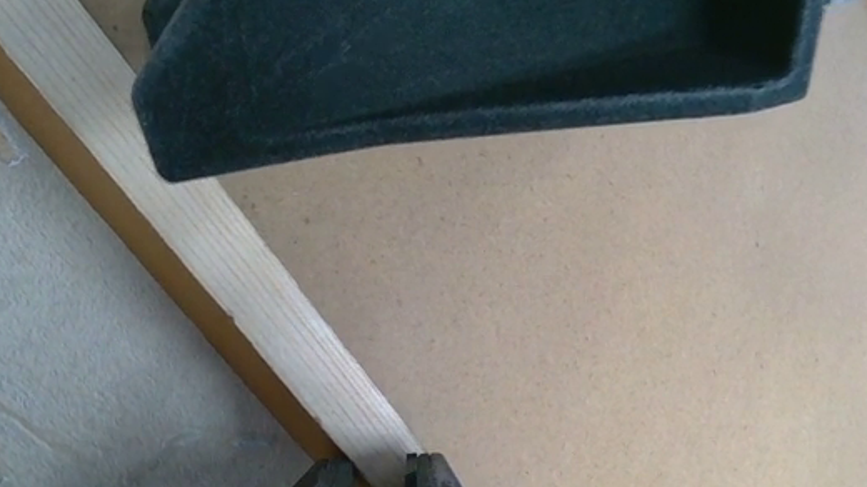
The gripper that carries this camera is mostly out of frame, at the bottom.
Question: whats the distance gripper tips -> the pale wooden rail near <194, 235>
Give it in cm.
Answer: 5.9 cm

